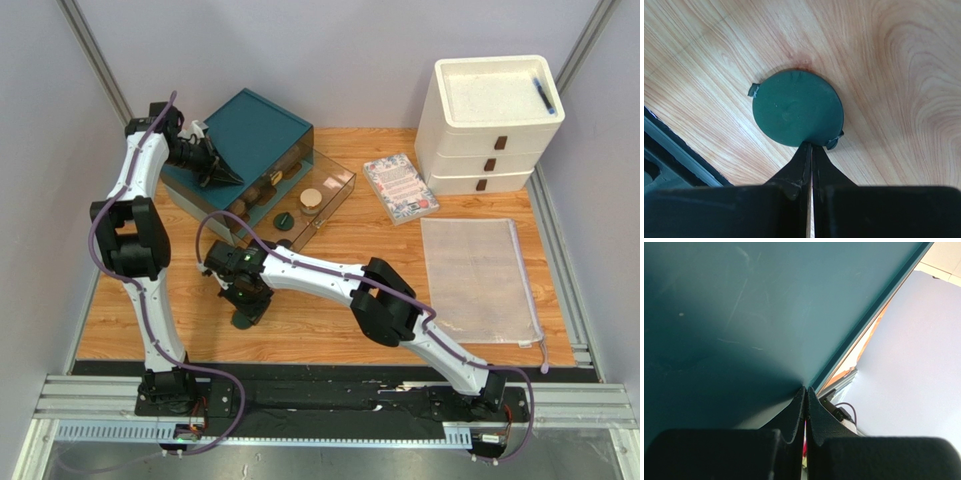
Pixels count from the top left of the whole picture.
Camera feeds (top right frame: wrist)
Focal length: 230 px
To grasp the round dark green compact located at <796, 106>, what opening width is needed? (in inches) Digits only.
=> 2.1
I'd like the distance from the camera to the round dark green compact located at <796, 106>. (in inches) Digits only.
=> 5.1
